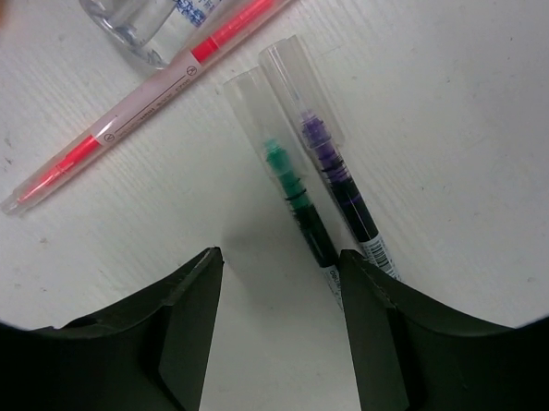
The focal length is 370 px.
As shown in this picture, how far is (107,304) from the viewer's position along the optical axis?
0.545ft

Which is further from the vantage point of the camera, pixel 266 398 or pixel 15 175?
pixel 266 398

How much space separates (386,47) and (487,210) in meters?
0.080

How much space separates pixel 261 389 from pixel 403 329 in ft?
0.436

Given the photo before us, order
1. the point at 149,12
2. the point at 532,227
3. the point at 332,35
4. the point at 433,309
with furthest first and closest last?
the point at 532,227 > the point at 332,35 > the point at 149,12 > the point at 433,309

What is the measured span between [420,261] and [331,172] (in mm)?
58

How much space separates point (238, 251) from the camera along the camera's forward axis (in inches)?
6.20

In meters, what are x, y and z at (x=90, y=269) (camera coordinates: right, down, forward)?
(-0.081, 0.028, 0.160)

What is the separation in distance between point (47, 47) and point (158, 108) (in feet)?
0.145

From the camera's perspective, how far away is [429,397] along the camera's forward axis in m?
0.062

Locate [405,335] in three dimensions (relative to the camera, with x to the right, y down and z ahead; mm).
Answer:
(25, 25, 69)

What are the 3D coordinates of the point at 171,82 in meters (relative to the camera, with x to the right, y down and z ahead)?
(-0.037, -0.044, 0.131)

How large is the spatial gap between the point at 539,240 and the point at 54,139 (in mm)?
206

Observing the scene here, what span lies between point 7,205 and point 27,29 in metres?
0.070

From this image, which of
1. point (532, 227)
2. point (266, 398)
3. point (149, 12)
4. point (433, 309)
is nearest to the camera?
point (433, 309)

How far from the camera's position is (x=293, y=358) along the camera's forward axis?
0.175 m

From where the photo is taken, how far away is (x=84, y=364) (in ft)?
0.165

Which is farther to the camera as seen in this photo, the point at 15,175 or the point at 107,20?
the point at 15,175

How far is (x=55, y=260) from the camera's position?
15.9cm

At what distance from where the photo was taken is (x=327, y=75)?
0.443 feet

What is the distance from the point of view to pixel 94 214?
0.153 metres

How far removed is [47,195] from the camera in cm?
15.0

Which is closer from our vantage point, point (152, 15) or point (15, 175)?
point (152, 15)
